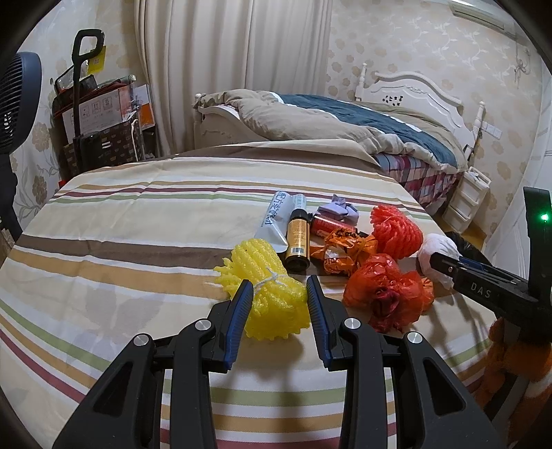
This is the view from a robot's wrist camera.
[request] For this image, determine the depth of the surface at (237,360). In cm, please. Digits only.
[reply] 13.3
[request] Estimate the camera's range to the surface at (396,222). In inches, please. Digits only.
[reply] 7.5
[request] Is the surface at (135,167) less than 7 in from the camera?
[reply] nope
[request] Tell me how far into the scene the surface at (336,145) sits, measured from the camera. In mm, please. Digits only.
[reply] 413
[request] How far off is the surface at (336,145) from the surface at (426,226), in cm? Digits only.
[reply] 24.6
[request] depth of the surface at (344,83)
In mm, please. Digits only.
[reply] 2159
